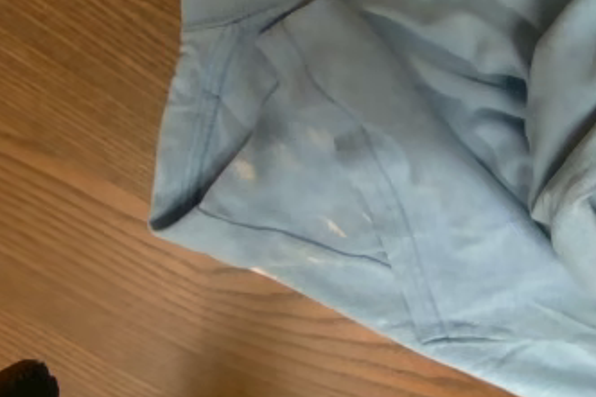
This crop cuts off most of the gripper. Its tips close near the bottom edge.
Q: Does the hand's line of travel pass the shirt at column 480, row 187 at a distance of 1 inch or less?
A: No.
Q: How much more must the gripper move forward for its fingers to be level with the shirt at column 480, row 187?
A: 6.8 inches ahead.
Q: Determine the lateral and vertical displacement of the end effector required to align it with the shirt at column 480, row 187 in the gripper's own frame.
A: It's 2.6 inches to the right and 1.8 inches down.
